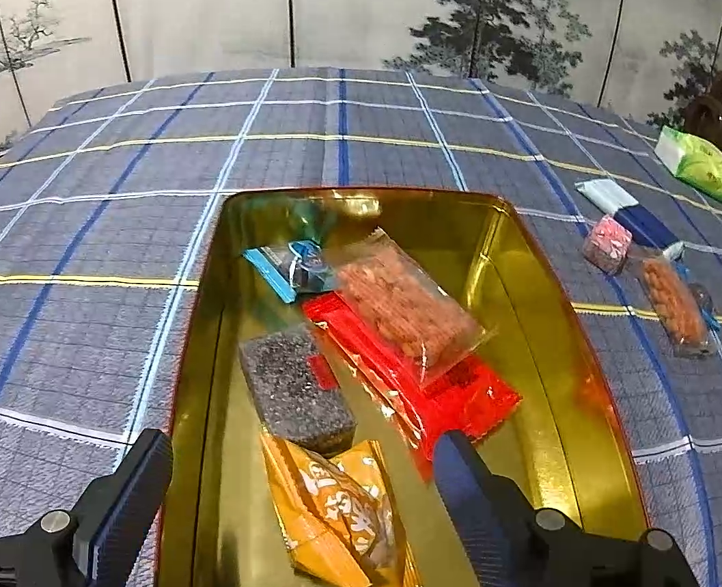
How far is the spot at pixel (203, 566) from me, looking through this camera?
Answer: Approximately 13.6 cm
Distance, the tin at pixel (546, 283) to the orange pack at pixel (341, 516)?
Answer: Approximately 15.6 cm
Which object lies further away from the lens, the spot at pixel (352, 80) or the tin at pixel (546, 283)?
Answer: The spot at pixel (352, 80)
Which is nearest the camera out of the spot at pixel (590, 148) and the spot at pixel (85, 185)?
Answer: The spot at pixel (85, 185)
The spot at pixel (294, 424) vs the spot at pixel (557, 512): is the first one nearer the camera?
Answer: No
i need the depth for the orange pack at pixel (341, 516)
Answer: Approximately 12.6 cm
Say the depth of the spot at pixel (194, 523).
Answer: Approximately 14.4 cm
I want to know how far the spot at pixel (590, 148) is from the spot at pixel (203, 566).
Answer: Approximately 59.3 cm
